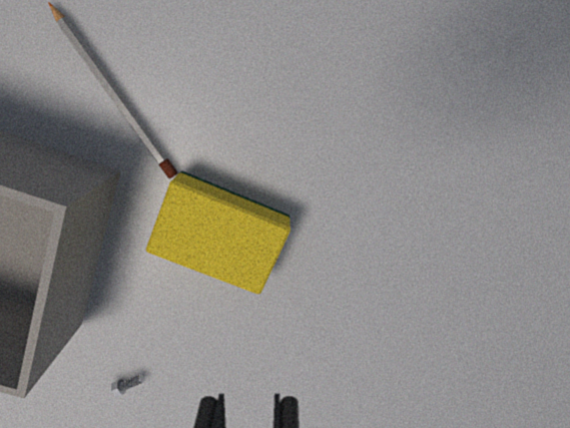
**Out of the bolt at (x=125, y=385) and the pencil at (x=113, y=92), which one is the farther away?**
the bolt

**does the point at (x=154, y=119) exceed 10 centimeters in distance from the camera**
yes

**Can you see whether the point at (x=331, y=78) or the point at (x=451, y=418) is farther from the camera?**
the point at (x=451, y=418)

**Straight-line distance, the pencil at (x=113, y=92) to the bolt at (x=125, y=385), in centimetres?**
24.4 centimeters

**How far is the point at (x=331, y=78) to the sponge at (x=218, y=233), in centimetres?**
13.5 centimeters

